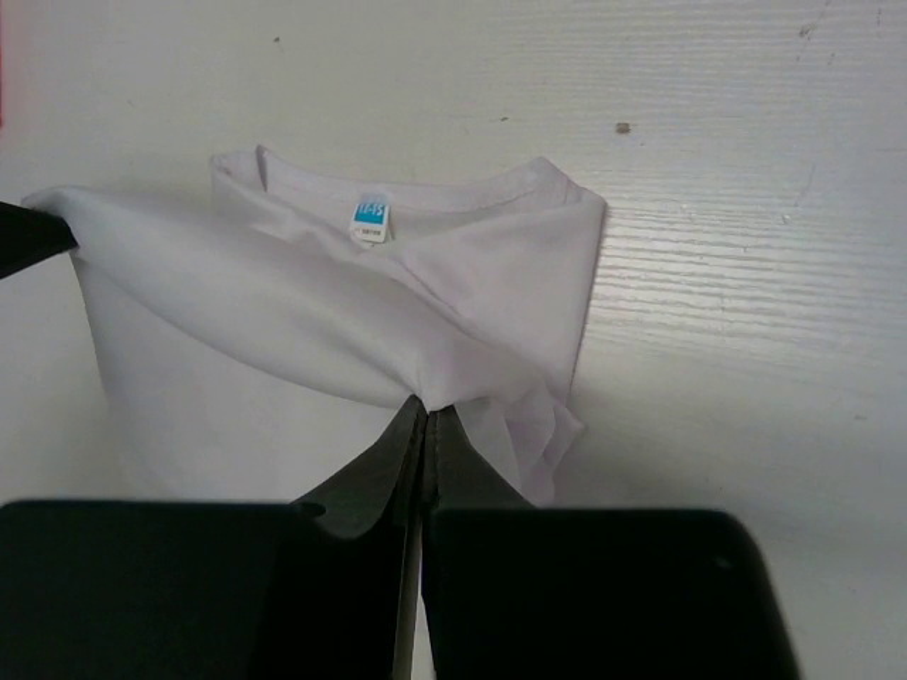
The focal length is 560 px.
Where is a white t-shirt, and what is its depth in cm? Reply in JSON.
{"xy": [265, 339], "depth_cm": 20.3}
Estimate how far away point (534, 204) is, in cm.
25.4
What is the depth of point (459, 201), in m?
0.269
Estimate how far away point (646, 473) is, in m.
0.234
